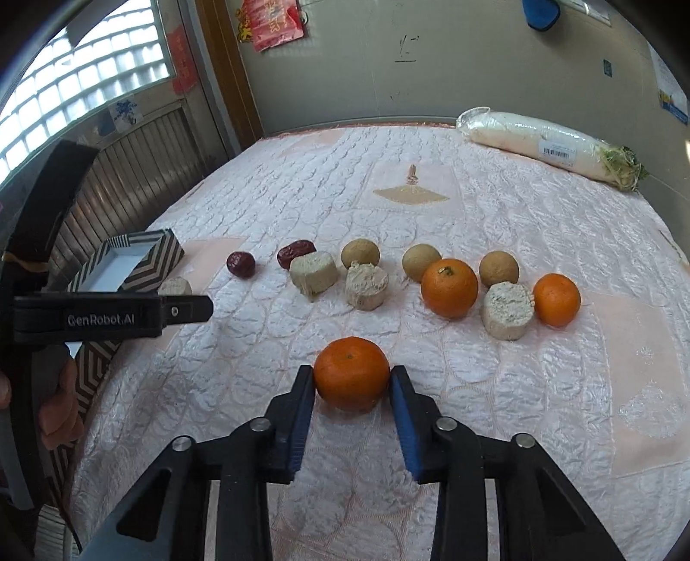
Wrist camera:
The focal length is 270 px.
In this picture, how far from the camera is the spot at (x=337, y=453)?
11 cm
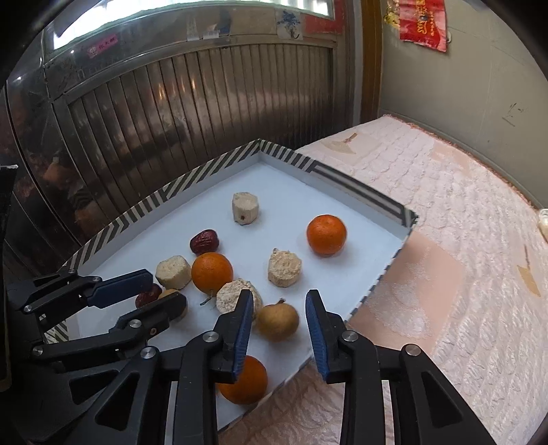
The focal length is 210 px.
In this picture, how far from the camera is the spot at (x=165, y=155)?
31 cm
